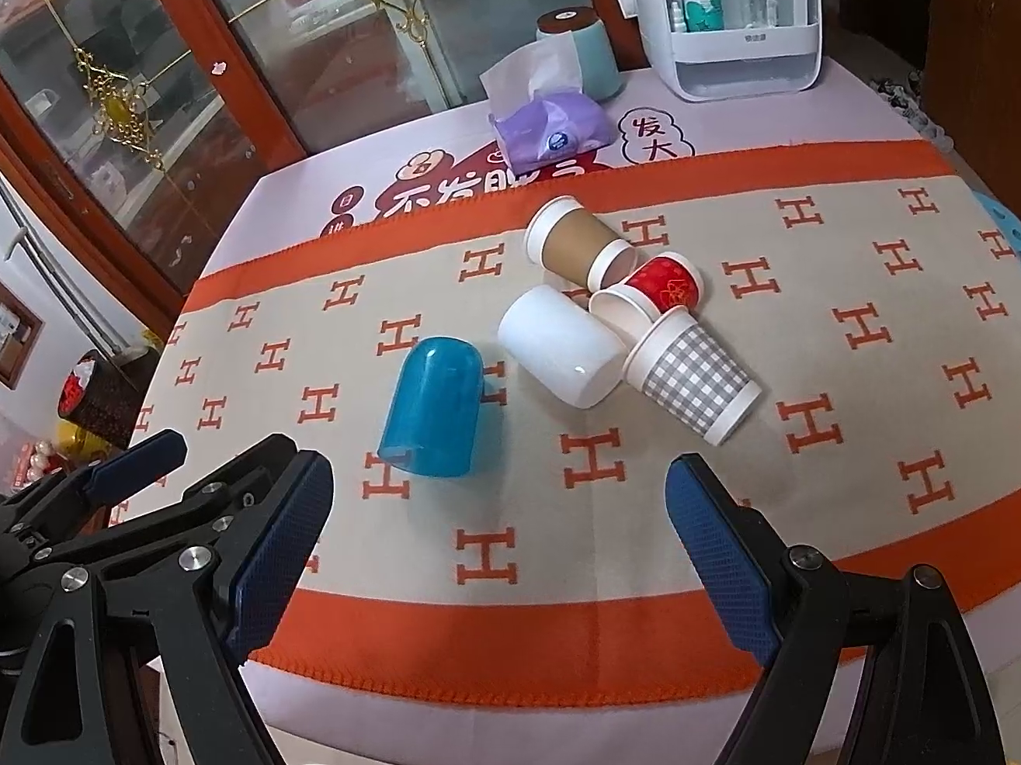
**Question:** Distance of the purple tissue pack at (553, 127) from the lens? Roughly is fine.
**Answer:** 0.56 m

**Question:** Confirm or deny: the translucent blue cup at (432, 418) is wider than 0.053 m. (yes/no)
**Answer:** yes

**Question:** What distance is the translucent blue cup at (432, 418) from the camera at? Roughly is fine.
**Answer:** 0.36 m

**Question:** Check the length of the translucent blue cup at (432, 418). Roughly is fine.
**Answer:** 0.11 m

